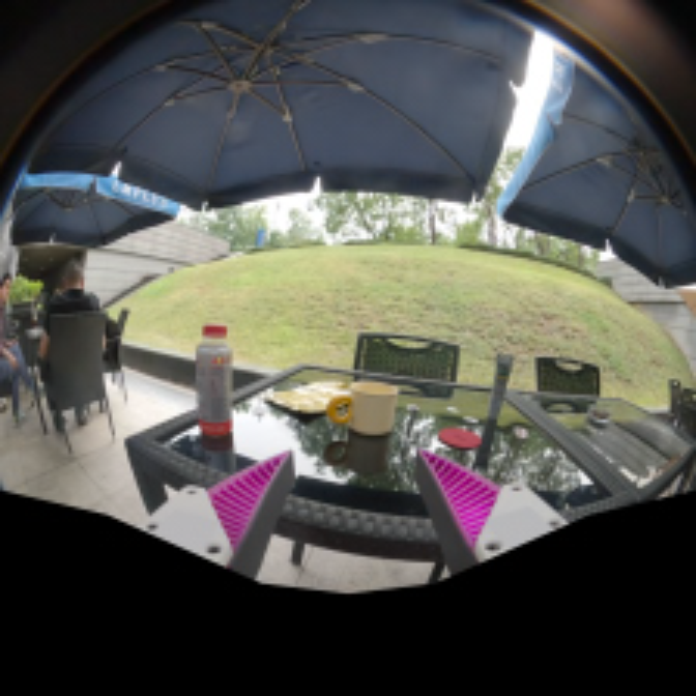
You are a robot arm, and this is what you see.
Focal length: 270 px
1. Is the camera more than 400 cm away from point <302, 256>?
Yes
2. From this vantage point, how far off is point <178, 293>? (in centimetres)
512 cm
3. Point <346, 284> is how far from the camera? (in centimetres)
461 cm
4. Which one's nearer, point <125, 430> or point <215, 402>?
Point <215, 402>
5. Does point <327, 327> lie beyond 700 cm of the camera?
No
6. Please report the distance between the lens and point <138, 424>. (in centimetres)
156 cm
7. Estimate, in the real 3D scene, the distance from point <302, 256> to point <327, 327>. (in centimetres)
247 cm
